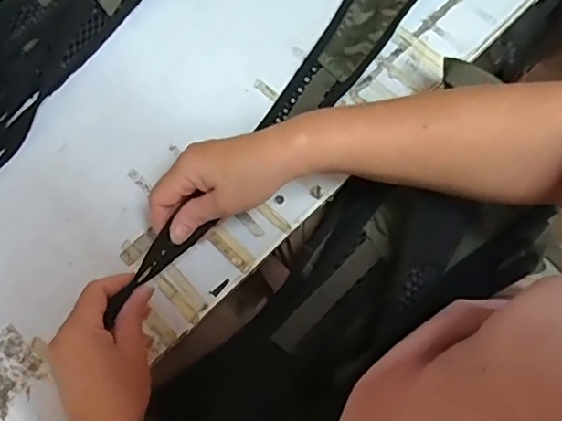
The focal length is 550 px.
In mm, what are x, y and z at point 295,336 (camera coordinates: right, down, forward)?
(9, 109, 473)

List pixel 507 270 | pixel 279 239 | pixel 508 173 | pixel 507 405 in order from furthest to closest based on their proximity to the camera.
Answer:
1. pixel 507 270
2. pixel 279 239
3. pixel 508 173
4. pixel 507 405

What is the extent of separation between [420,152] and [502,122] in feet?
0.172

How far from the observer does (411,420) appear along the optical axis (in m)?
0.326

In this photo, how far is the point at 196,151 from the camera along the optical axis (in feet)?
1.409

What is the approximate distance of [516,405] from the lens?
0.270m

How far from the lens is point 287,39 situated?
0.564 m

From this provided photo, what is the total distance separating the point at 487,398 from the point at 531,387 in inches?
0.92

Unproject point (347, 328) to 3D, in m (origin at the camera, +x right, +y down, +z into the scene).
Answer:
(0.053, 0.102, 0.478)

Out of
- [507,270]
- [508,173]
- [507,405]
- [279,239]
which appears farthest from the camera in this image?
[507,270]

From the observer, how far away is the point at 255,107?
0.541 meters

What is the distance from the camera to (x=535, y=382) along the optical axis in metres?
0.273

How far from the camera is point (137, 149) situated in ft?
1.693

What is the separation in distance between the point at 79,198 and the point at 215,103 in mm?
160

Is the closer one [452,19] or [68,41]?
[68,41]

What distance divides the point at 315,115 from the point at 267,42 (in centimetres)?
16.8

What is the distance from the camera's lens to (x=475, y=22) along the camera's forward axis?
58.9 cm

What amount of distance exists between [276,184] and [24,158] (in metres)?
0.249

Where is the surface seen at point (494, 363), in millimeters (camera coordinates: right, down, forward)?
(110, 82, 308)

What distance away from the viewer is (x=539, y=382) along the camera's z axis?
0.272 metres

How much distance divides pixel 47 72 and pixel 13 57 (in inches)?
1.39
